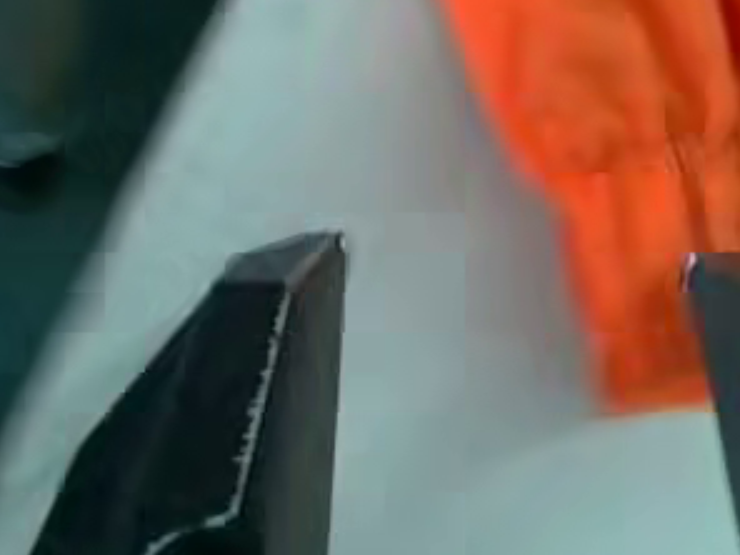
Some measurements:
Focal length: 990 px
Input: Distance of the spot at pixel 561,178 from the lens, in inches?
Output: about 5.3in
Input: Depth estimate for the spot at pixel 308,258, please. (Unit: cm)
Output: about 8.6cm
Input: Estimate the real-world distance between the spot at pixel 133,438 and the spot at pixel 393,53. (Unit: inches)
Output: about 3.3in
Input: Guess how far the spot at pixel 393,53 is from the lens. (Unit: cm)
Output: about 13.8cm
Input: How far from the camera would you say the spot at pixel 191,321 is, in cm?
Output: about 7.6cm
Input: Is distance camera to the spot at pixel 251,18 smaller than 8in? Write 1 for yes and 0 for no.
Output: 1
